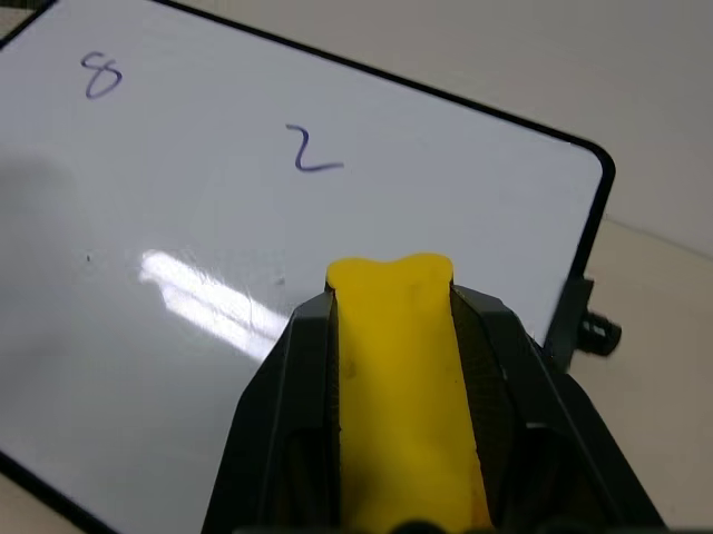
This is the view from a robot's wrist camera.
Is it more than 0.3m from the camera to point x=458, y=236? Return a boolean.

False

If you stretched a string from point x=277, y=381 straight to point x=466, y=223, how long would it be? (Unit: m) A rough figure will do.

About 0.12m

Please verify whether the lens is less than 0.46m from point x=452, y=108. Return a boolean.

True

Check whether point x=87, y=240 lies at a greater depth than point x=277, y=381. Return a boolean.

True

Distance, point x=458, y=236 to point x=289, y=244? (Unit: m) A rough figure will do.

About 0.07m

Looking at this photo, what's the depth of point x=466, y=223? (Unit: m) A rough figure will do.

About 0.17m

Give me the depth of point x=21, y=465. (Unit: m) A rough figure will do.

About 0.14m

